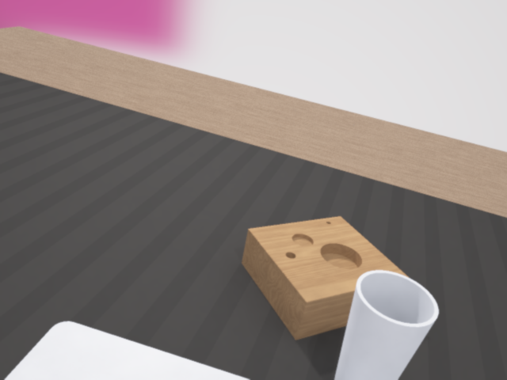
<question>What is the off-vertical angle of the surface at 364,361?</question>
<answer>5°</answer>
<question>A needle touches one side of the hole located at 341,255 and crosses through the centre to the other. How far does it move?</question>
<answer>5 cm</answer>
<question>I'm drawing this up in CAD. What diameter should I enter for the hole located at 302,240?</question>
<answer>3 cm</answer>
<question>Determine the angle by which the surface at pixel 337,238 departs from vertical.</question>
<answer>90°</answer>
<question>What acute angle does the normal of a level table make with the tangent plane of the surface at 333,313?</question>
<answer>0°</answer>
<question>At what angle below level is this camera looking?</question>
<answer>27°</answer>
